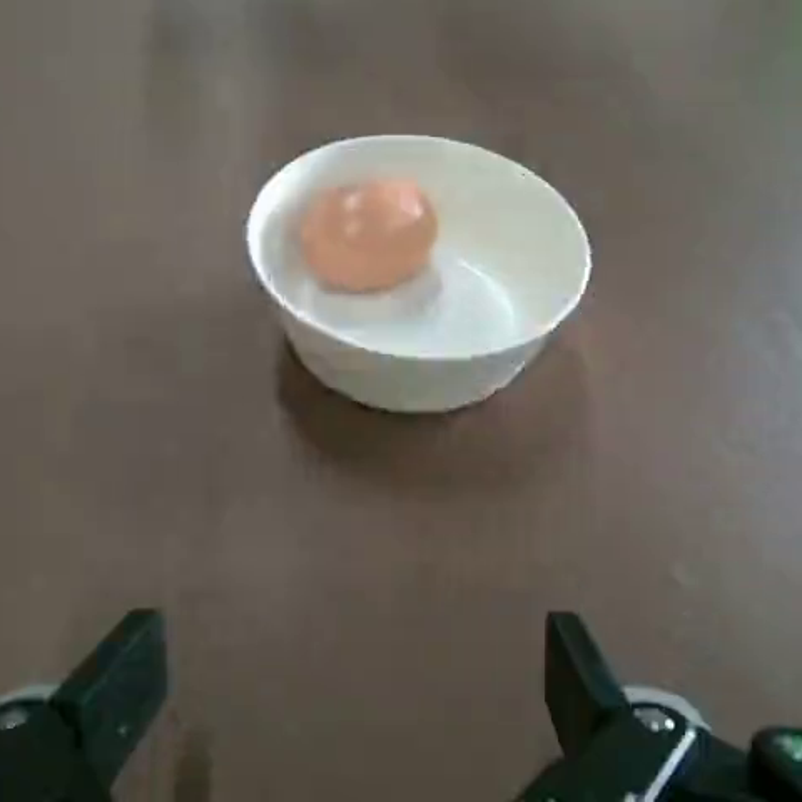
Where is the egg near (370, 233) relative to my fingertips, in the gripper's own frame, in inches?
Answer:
The hand-frame displacement from the fingertips to the egg near (370, 233) is 0.1 in to the left, 4.2 in up and 4.1 in forward.
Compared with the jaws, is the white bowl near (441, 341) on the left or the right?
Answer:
Right, no doubt.
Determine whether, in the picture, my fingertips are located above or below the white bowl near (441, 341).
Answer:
The fingertips appear below the white bowl near (441, 341) in the picture.
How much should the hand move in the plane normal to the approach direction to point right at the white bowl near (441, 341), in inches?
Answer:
The gripper should go 1.0 in to the right and 2.5 in up.
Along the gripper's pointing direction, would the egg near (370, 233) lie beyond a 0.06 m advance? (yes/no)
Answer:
Yes
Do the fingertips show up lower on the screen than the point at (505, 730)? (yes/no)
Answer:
No.
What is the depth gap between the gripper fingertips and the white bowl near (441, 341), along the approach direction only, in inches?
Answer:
Still 4.3 in.
